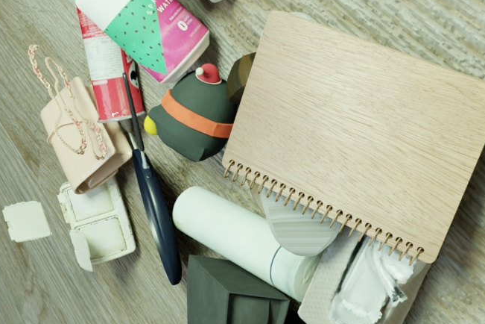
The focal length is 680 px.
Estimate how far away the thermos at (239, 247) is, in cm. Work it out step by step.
Opposite edges: (177, 197), (312, 278)
Real span across the view: about 19.0 cm
Span in the image = sqrt((312 - 177)^2 + (278 - 197)^2) = 157 px
Depth = focal length * real span / span in the image = 680 * 19.0 / 157 = 82.3 cm
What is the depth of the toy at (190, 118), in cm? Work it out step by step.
Opposite edges: (212, 64), (149, 134)
Real span across the view: about 11.5 cm
Span in the image = sqrt((212 - 149)^2 + (134 - 64)^2) = 94 px
Depth = focal length * real span / span in the image = 680 * 11.5 / 94 = 83.2 cm
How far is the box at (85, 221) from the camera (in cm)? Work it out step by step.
Opposite edges: (12, 240), (124, 202)
Real span across the view: about 18.8 cm
Span in the image = sqrt((124 - 12)^2 + (240 - 202)^2) = 118 px
Depth = focal length * real span / span in the image = 680 * 18.8 / 118 = 108.3 cm
